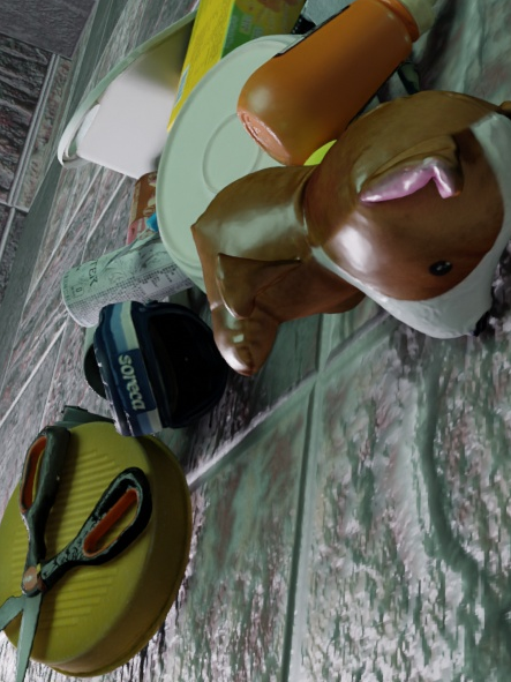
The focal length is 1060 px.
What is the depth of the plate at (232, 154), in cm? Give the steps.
Endpoints: (299, 36), (164, 249)
Physical size ≈ 18.0 cm
Size in pixels = sqrt((299 - 164)^2 + (249 - 36)^2) = 252 px
Depth = focal length * physical size / size in pixels = 1060 * 18.0 / 252 = 75.7 cm
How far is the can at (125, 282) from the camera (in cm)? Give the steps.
Endpoints: (66, 309), (171, 257)
Physical size ≈ 10.7 cm
Size in pixels = sqrt((171 - 66)^2 + (309 - 257)^2) = 117 px
Depth = focal length * physical size / size in pixels = 1060 * 10.7 / 117 = 96.9 cm
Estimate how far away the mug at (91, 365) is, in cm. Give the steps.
Endpoints: (190, 289), (92, 389)
Physical size ≈ 13.7 cm
Size in pixels = sqrt((190 - 92)^2 + (389 - 289)^2) = 140 px
Depth = focal length * physical size / size in pixels = 1060 * 13.7 / 140 = 103.7 cm
